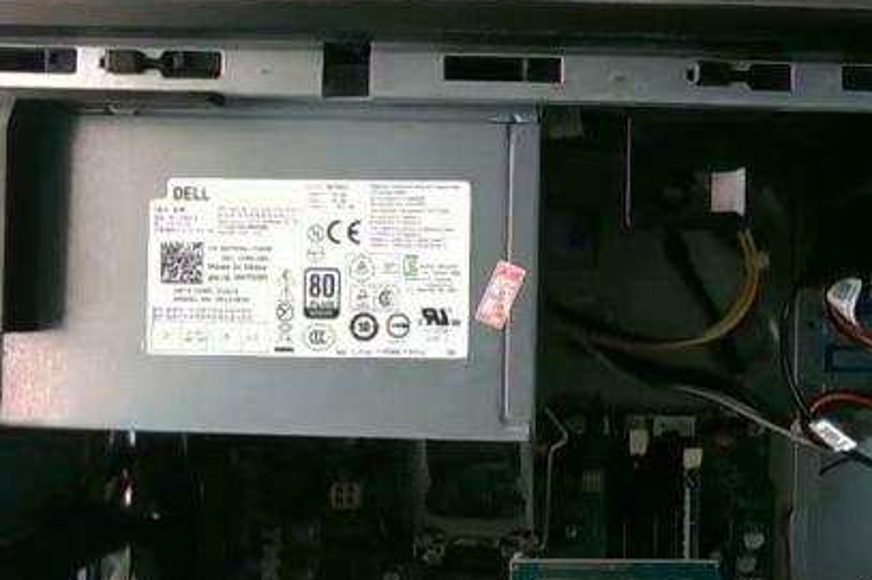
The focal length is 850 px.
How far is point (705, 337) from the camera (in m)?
0.302
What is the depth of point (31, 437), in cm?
24.1
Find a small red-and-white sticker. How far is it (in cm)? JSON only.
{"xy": [495, 304], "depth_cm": 20.4}
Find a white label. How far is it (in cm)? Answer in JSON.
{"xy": [262, 268], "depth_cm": 20.4}
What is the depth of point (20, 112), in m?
0.197
